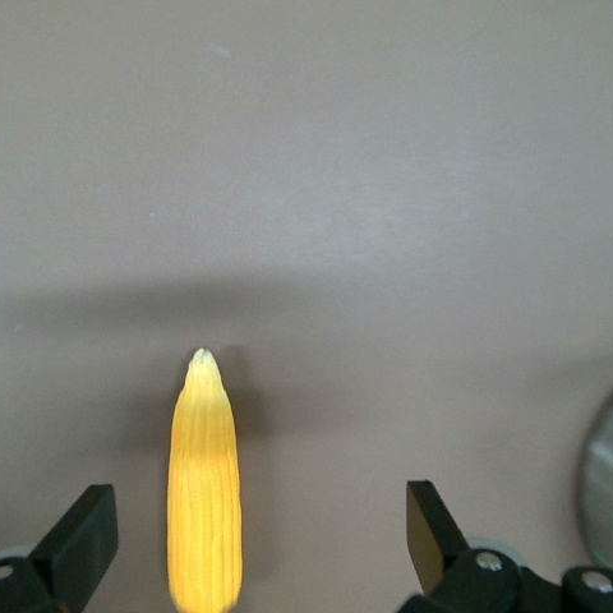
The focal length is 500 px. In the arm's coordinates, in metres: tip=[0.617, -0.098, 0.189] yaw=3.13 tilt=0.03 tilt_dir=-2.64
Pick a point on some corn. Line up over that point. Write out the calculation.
Corn: pixel (203, 475)
Where the gripper would land: (270, 364)
Gap right in the picture ≈ -0.045 m
Gap up in the picture ≈ -0.067 m
Picture right, in the arm's axes = (cos(yaw), sin(yaw)) = (cos(3.13), sin(3.13)) = (-1.000, 0.012)
Picture up, in the arm's axes = (-sin(yaw), cos(yaw)) = (-0.012, -1.000)
Move = gap right * picture right + gap up * picture up = -0.045 * (-1.000, 0.012) + (-0.067) * (-0.012, -1.000) = (0.046, 0.066) m
New position = tip + move = (0.617, -0.098) + (0.046, 0.066) = (0.663, -0.032) m
Distance to move = sqrt(0.046^2 + 0.066^2) = 0.080 m
Lined up before moving (within 0.02 m)? 0.080 >= 0.02, so no
